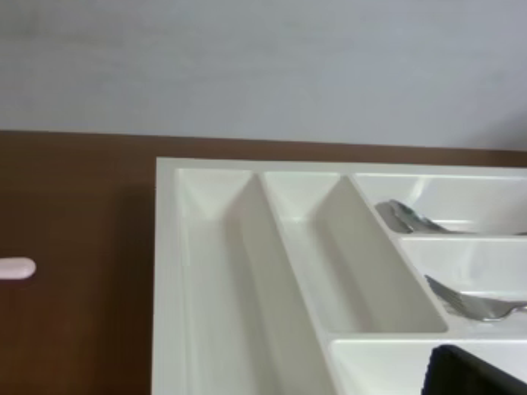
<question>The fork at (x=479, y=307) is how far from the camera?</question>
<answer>14.5 inches</answer>
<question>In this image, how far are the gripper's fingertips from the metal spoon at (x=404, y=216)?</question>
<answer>15.8 inches</answer>
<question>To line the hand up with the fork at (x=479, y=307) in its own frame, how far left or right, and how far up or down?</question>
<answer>8.4 inches to the right, 6.4 inches down</answer>
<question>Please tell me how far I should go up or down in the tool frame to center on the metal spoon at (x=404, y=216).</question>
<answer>5.5 inches down</answer>
